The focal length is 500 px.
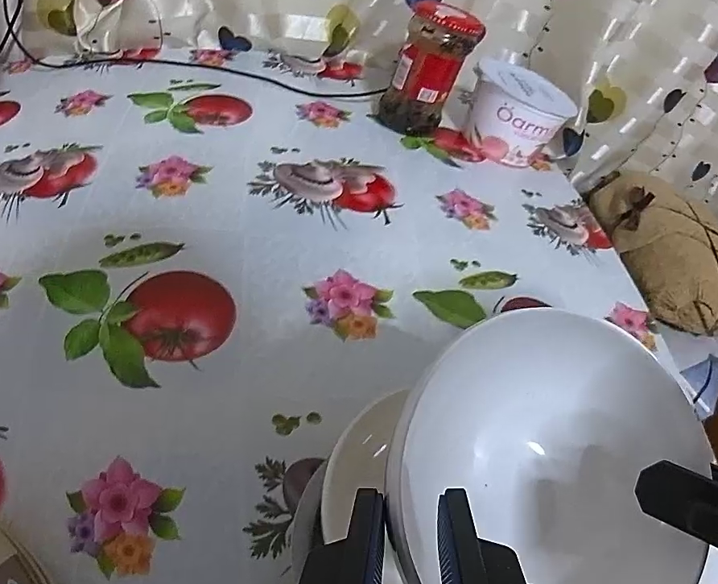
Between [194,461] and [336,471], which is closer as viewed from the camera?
[336,471]

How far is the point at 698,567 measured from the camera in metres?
0.112

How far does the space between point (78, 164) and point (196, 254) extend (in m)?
0.151

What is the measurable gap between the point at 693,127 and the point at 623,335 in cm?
75.2

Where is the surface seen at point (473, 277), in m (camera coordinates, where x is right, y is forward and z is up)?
(0.084, 0.361, 0.012)

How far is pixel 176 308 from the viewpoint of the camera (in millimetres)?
278

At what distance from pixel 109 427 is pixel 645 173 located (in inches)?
30.90

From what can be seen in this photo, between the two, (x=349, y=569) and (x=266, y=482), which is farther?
(x=266, y=482)

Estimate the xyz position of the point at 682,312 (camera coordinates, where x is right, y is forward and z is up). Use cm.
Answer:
(43.3, 56.7, -1.1)

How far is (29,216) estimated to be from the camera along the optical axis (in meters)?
0.299

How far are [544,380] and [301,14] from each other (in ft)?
1.674

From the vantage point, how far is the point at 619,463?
151 millimetres

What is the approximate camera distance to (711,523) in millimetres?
106

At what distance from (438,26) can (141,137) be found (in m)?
0.272

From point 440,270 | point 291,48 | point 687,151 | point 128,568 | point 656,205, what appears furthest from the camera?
point 687,151

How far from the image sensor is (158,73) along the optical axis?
18.71 inches

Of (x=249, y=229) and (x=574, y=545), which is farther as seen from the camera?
(x=249, y=229)

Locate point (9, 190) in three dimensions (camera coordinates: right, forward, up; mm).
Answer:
(-272, 312, 92)

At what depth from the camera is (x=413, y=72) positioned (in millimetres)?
439

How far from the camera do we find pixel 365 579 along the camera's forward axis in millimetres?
78

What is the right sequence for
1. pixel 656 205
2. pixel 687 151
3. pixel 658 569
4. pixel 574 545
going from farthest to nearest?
pixel 687 151 → pixel 656 205 → pixel 574 545 → pixel 658 569

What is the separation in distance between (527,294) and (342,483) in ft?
0.835

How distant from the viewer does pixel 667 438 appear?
5.55 inches
